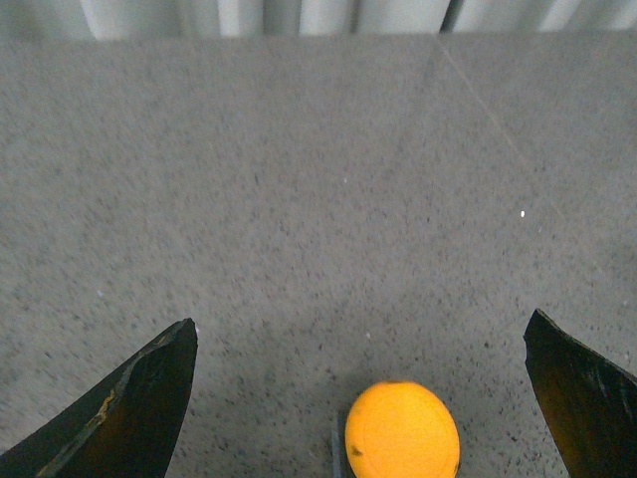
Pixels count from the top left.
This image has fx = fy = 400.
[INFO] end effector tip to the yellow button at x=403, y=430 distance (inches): 2.3
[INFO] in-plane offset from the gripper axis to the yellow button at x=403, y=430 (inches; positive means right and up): (0.8, -2.1)
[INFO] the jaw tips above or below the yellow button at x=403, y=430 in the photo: above
